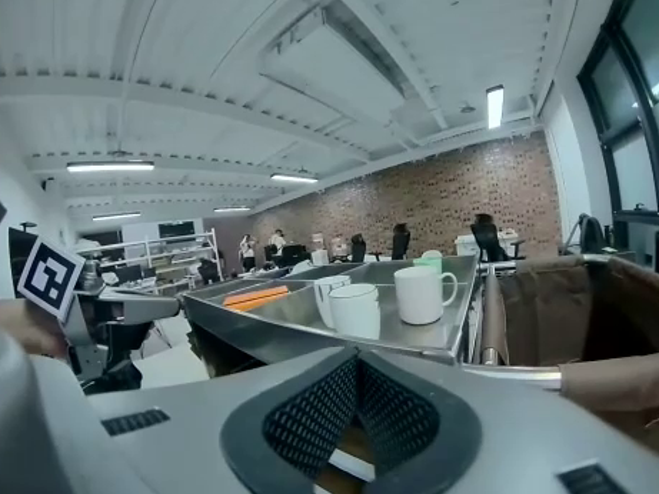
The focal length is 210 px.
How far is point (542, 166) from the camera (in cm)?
284.7
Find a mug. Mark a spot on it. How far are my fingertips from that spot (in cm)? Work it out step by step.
Where the fingertips would meet: at (347, 343), depth ≈ 10.7 cm
Mug: at (353, 304), depth ≈ 30.3 cm
Ahead = object depth − fingertip depth = 30.3 − 10.7 = 19.6 cm
Right of the fingertips ≈ -0.4 cm
Down from the fingertips ≈ 3.8 cm
Total distance = √(ahead² + right² + down²) = √(19.6² + (-0.4)² + 3.8²) = 20.0 cm
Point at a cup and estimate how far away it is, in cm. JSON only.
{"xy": [325, 284], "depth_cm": 39.5}
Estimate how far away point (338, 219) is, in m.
5.003
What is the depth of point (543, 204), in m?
2.919
